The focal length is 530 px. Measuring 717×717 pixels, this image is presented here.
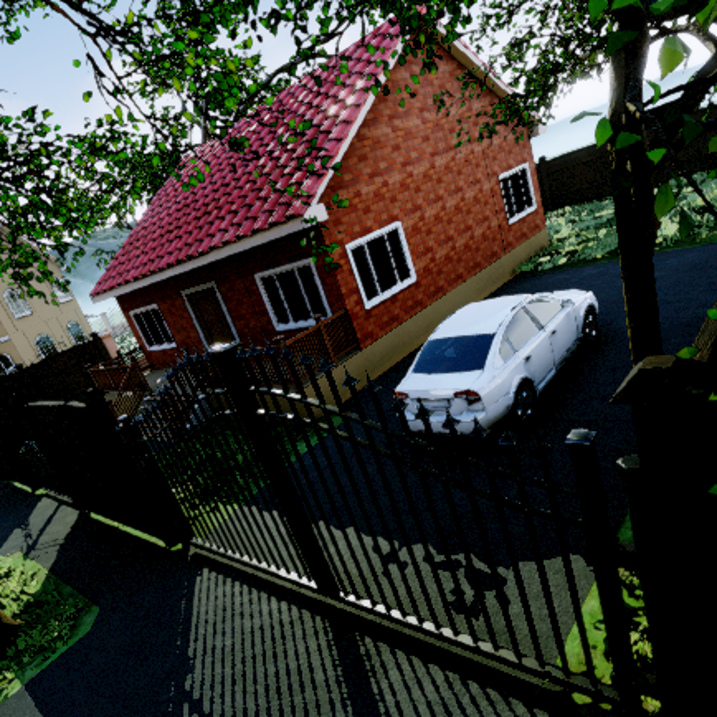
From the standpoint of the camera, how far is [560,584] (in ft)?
15.3

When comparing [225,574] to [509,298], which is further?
[509,298]

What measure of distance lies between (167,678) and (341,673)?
2004 millimetres

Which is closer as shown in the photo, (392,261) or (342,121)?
(342,121)

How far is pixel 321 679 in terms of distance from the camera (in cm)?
449

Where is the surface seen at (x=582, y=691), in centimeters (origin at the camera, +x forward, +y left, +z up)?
(356, -159, -237)

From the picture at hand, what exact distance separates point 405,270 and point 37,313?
29468mm

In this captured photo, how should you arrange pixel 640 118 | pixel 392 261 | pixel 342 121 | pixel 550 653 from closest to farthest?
pixel 640 118, pixel 550 653, pixel 342 121, pixel 392 261

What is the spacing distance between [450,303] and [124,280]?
9088 mm

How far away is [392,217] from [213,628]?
31.3ft

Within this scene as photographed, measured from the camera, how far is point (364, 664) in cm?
451

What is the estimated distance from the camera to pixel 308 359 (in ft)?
13.0

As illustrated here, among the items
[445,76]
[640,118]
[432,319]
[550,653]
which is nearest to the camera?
[640,118]

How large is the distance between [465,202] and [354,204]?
4368 mm

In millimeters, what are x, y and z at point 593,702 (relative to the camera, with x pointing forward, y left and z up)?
(3597, -1697, -2485)

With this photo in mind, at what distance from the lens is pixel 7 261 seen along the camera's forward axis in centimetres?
840

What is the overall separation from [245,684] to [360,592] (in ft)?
4.83

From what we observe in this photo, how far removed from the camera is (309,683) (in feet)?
14.7

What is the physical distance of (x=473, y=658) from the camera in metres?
4.24

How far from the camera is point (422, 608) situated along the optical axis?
16.2 ft

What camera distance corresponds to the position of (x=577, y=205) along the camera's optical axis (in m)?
23.6

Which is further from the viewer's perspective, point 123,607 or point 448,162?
point 448,162

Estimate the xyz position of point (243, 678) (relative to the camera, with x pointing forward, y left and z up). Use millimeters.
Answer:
(4779, 1128, -3130)
